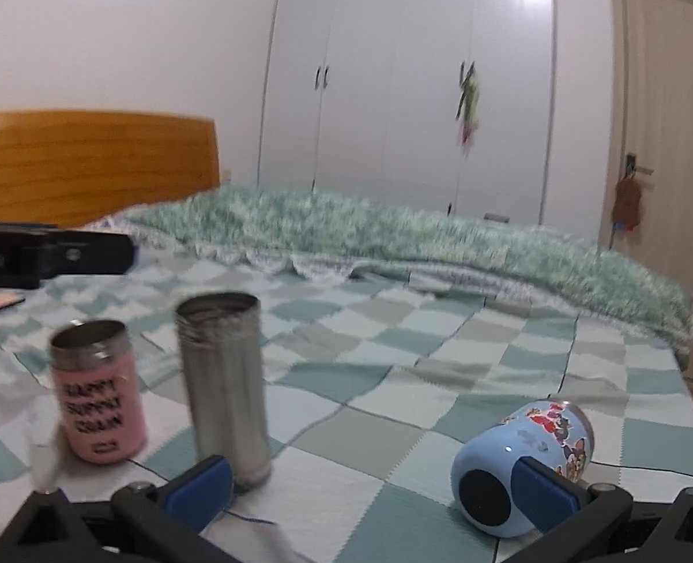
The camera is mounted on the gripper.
Find the checked bedspread and give the pixel. Answer: (418, 404)
what is distance of the pink cup to the camera Answer: 29.8 cm
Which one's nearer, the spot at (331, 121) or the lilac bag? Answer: not in view
